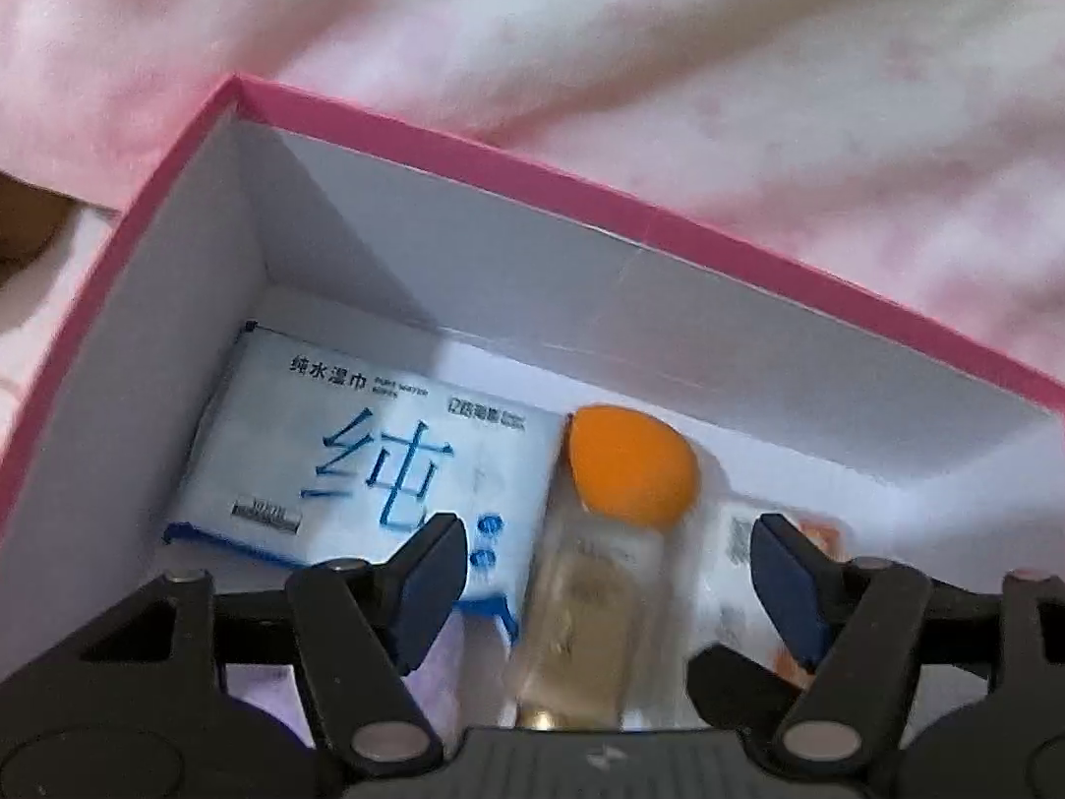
The orange ball is where the pink box at (373, 236) has to end up. Which way does it move, left or right?
=> Right
Would the orange ball be narrow enough for fingers opened to 80 millimeters? Answer yes or no.
=> Yes
Assuming the orange ball stays put, should the pink box at (373, 236) be carried down or up in the picture to reach it?
=> Down
